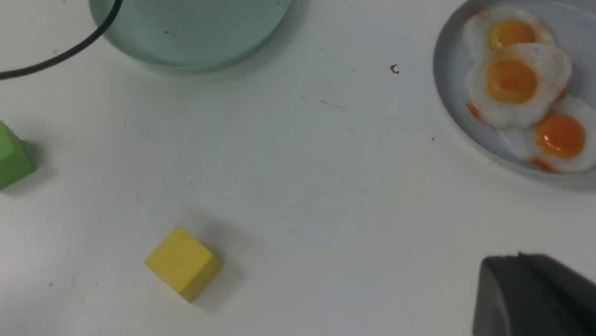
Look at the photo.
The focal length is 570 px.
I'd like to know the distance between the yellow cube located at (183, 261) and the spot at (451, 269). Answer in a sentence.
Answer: The distance from the yellow cube located at (183, 261) to the spot at (451, 269) is 19.3 cm.
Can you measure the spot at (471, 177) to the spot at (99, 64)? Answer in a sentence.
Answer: In the real scene, the spot at (471, 177) and the spot at (99, 64) are separated by 33.3 cm, point to point.
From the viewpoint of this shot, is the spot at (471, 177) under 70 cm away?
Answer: yes
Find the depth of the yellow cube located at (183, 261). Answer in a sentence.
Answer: The picture puts the yellow cube located at (183, 261) at a depth of 39.6 cm.
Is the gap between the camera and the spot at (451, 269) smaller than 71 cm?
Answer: yes
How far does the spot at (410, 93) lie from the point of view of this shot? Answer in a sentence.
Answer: The depth of the spot at (410, 93) is 48.4 cm.
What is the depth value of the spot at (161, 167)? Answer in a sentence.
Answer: In this image, the depth of the spot at (161, 167) is roughly 46.4 cm.
